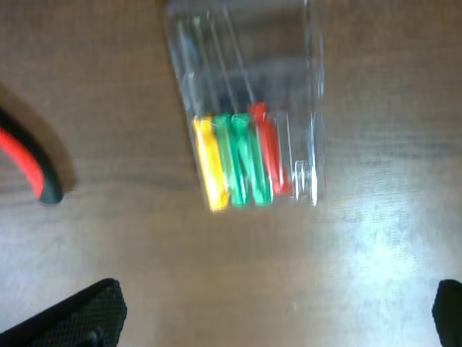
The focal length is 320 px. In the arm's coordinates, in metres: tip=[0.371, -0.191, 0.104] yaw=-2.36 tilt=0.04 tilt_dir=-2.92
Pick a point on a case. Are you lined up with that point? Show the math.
Case: pixel (245, 118)
Going straight down, the gripper lands at: (272, 160)
Gap right in the image ≈ -0.014 m
Gap up in the image ≈ 0.024 m
Image right, in the arm's axes = (cos(yaw), sin(yaw)) = (cos(-2.36), sin(-2.36)) = (-0.710, -0.704)
Image up, in the arm's axes = (-sin(yaw), cos(yaw)) = (0.704, -0.710)
Move = gap right · image right + gap up · image up = -0.014 · (-0.710, -0.704) + 0.024 · (0.704, -0.710) = (0.027, -0.007) m
New position = tip + move = (0.371, -0.191) + (0.027, -0.007) = (0.398, -0.198) m
Distance to move = √(0.027² + (-0.007)²) = 0.028 m
Lined up (within 0.02 m)? 0.028 ≥ 0.02, so no
